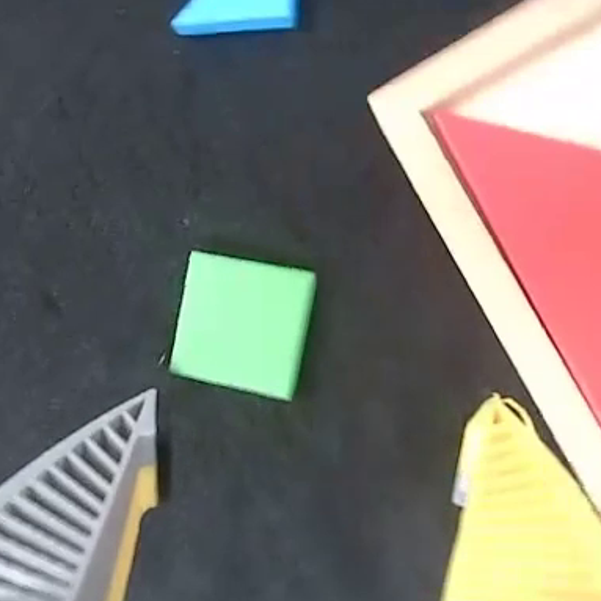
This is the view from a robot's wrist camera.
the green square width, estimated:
3.6 centimeters
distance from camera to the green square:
19.4 centimeters
